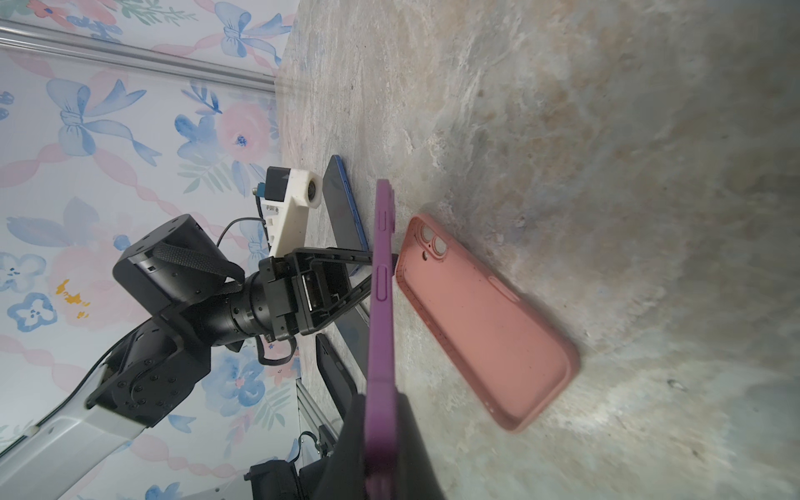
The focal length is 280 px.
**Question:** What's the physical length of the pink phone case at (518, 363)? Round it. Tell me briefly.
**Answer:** Physically, the pink phone case at (518, 363) is about 16 cm in length.

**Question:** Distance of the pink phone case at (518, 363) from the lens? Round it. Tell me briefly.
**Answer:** Measured from the camera, the pink phone case at (518, 363) is 17 cm away.

